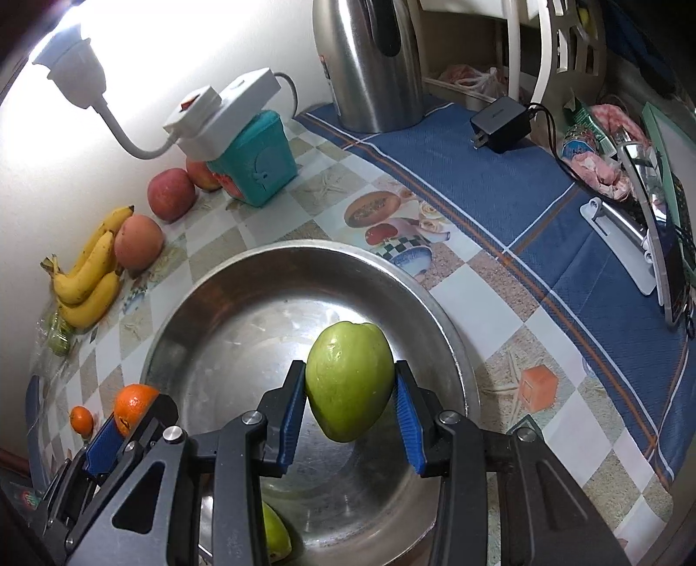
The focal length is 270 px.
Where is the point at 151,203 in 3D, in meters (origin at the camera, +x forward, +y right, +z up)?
(0.278, -0.268, 0.132)

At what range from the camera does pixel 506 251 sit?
0.179m

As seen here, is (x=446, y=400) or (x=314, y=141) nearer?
(x=446, y=400)

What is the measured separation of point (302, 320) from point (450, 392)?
112 millimetres

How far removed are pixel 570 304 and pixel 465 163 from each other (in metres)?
0.178

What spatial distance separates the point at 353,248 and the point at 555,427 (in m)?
0.178

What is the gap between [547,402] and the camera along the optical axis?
124 mm

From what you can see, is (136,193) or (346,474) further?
(136,193)

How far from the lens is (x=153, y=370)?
16.8 centimetres

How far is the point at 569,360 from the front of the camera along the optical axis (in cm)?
13.0

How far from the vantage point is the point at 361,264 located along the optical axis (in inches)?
6.52

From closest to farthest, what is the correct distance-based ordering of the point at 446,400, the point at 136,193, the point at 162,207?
the point at 446,400 < the point at 162,207 < the point at 136,193

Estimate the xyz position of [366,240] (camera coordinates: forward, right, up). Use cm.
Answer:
(21.1, 1.6, 4.7)

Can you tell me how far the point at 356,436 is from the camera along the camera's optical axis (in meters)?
0.107

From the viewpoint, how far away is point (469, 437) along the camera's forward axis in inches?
2.49

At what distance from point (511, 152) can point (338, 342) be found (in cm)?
30.1

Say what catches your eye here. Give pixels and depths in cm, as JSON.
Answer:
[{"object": "green fruit", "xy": [349, 381], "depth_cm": 9.8}]

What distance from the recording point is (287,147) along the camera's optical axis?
249mm
